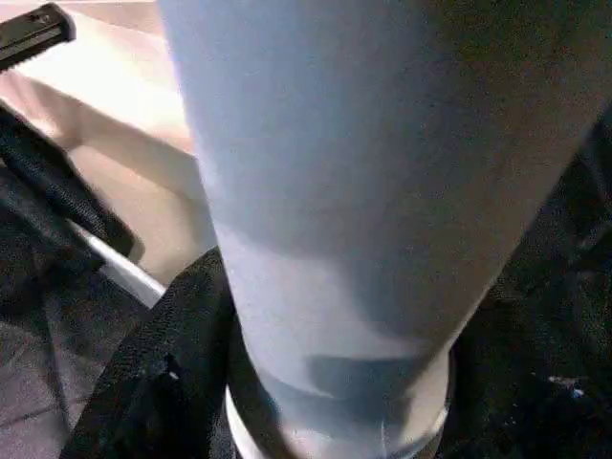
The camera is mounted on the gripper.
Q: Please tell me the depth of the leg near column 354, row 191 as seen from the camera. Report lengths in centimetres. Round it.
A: 4
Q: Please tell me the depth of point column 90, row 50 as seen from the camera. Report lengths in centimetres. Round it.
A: 31
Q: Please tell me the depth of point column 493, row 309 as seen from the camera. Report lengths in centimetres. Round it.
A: 8
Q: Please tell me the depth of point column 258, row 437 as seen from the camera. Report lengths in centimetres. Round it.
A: 8
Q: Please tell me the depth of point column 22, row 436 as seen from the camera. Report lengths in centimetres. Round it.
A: 15
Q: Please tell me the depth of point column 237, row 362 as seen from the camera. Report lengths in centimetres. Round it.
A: 9
